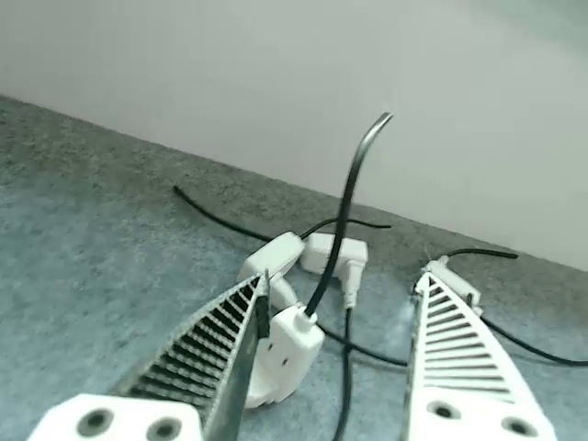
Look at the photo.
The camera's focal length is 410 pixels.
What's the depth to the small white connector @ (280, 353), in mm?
Around 236 millimeters
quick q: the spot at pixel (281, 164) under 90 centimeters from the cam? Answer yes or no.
Yes
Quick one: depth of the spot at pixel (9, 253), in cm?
Around 27.0 centimeters
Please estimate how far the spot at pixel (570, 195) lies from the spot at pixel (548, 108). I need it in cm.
Around 11.1 centimeters
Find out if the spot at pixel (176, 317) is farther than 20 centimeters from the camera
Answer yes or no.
Yes
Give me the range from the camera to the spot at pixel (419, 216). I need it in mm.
Around 466 millimeters
